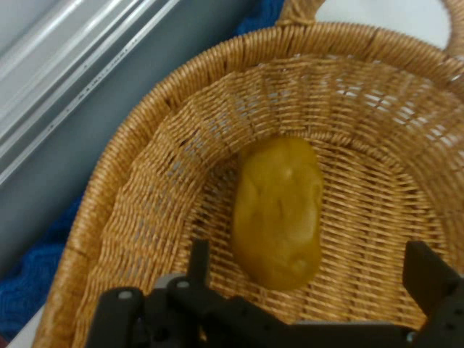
Exceeds 4.3 inches in width: the potato seen at (278, 209)?
Answer: no
From the image, estimate how long the potato seen at (278, 209) really is. No need to be exact.
Answer: ~4 inches
the depth at the basket seen at (145, 181)? No need to be exact.
Answer: ~11 inches
From this vantage point, how far off is the potato seen at (278, 209)? No need to be exact.
Answer: ~10 inches
How far is it from the potato seen at (278, 209) over to the basket seen at (145, 181)? No need to be exact.
Answer: ~3 inches
